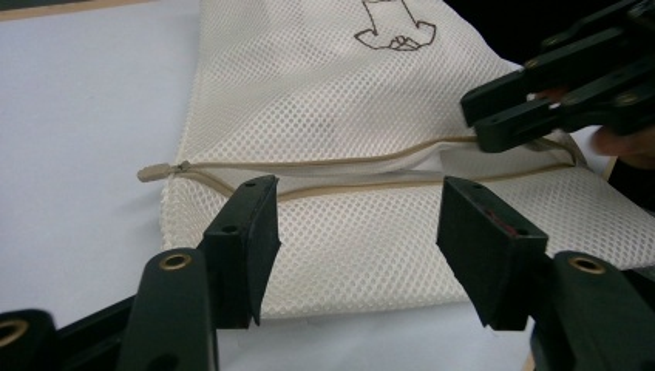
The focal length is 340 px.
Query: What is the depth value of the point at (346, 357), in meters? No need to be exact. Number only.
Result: 0.15
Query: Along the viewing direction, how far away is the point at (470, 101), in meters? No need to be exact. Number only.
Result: 0.22
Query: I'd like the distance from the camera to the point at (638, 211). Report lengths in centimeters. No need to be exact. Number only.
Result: 21
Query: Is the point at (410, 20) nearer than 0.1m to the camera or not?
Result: no
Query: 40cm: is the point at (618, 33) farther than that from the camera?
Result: no
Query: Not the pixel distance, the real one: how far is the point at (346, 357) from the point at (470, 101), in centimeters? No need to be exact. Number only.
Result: 17
